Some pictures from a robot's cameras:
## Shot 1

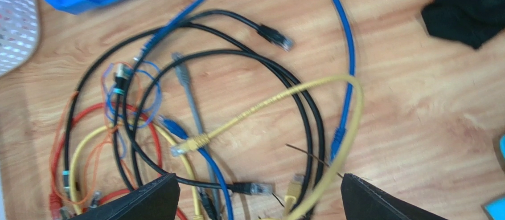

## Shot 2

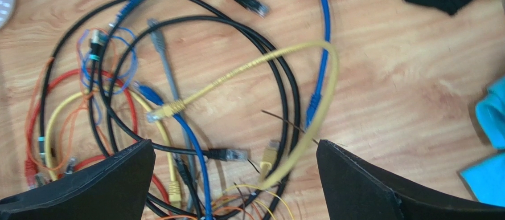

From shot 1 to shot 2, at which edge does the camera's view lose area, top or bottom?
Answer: Top.
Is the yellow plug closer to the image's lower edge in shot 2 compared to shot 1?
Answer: No.
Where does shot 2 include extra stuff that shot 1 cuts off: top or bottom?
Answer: Bottom.
